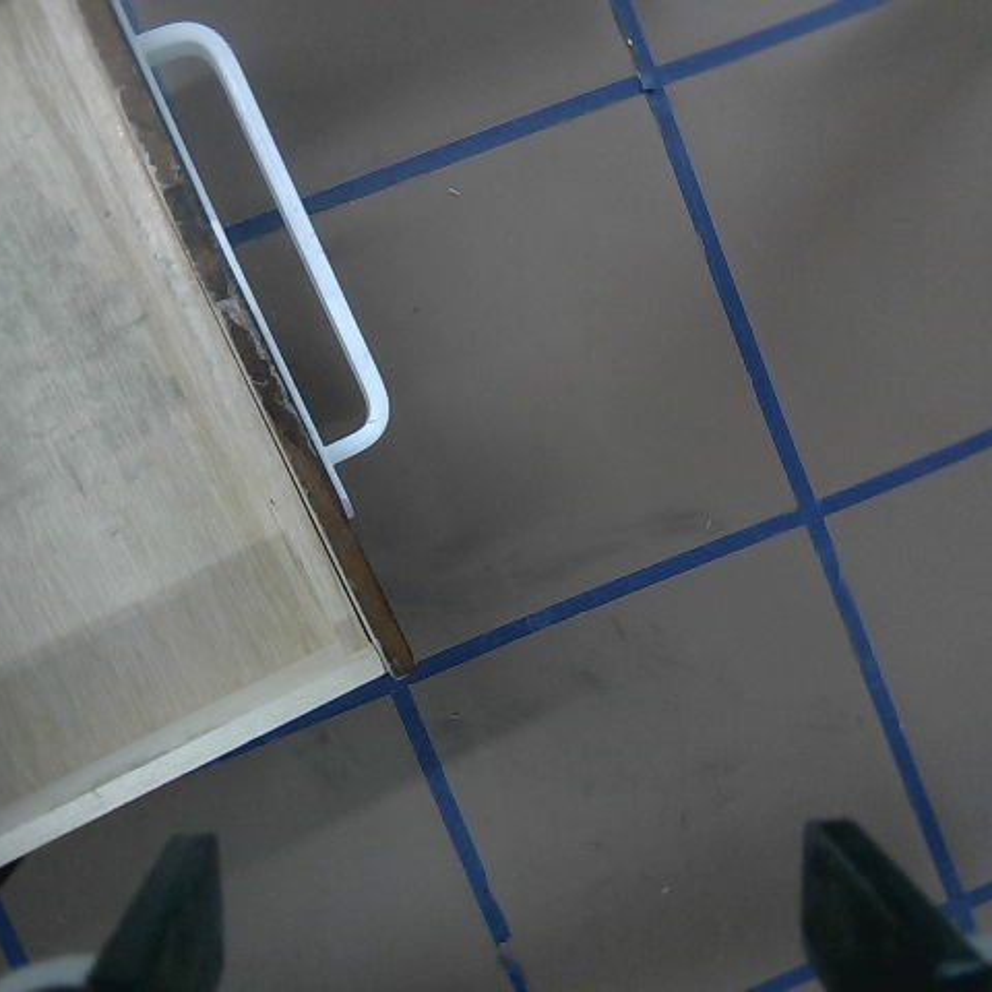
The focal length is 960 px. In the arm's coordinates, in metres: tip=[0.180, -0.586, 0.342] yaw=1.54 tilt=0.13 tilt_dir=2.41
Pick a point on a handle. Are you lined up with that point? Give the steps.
Handle: pixel (184, 40)
Where the gripper would land: (410, 608)
Gap right in the picture ≈ -0.081 m
Gap up in the picture ≈ 0.220 m
Picture right, in the arm's axes = (cos(yaw), sin(yaw)) = (cos(1.54), sin(1.54)) = (0.031, 1.000)
Picture up, in the arm's axes = (-sin(yaw), cos(yaw)) = (-1.000, 0.031)
Move = gap right × picture right + gap up × picture up = -0.081 × (0.031, 1.000) + 0.220 × (-1.000, 0.031) = (-0.223, -0.074) m
New position = tip + move = (0.180, -0.586) + (-0.223, -0.074) = (-0.043, -0.660) m
Distance to move = √((-0.223)² + (-0.074)²) = 0.235 m
Lined up (within 0.02 m)? 0.235 ≥ 0.02, so no
